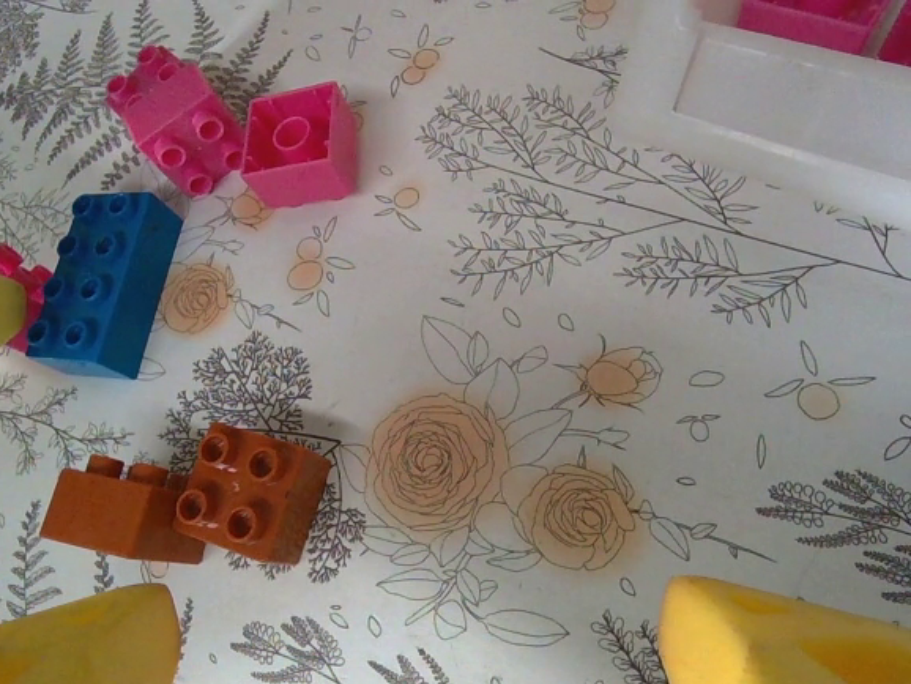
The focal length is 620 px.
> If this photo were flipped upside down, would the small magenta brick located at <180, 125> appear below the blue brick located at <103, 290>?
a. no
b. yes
b
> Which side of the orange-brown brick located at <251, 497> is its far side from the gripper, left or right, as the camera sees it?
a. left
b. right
a
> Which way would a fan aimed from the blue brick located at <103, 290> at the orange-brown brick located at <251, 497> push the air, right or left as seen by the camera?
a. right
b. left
a
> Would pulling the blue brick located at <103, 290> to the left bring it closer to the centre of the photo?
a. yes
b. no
b
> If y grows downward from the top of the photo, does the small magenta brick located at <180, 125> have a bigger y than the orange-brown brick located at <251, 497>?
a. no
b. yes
a
